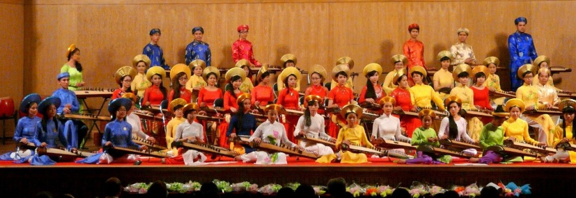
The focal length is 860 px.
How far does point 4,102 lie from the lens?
42.2 feet

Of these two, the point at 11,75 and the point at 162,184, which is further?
the point at 11,75

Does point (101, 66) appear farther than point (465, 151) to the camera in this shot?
Yes

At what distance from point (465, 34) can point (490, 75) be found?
1095mm

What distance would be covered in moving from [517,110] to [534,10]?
169 inches

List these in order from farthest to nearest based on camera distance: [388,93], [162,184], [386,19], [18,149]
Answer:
1. [386,19]
2. [388,93]
3. [18,149]
4. [162,184]

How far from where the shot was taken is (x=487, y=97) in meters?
11.8

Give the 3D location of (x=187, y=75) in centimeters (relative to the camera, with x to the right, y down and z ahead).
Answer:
(-144, -34, 1220)

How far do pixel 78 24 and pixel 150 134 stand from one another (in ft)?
12.1

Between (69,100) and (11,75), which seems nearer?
(69,100)

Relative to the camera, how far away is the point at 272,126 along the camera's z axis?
1029cm

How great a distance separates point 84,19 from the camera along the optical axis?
568 inches

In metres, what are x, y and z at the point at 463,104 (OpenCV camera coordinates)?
(2.37, 0.07, 11.54)

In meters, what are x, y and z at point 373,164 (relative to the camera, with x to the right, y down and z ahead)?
(0.95, 0.72, 9.45)

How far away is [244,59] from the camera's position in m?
13.2

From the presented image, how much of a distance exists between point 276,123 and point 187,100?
205 cm

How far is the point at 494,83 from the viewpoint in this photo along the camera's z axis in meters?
12.7

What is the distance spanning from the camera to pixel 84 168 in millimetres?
9180

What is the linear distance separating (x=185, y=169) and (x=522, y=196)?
3.60 m

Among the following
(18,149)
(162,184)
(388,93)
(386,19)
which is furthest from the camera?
(386,19)

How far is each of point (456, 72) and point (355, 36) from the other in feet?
9.33

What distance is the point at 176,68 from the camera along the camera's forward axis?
40.1 feet

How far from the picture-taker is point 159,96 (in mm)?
11919
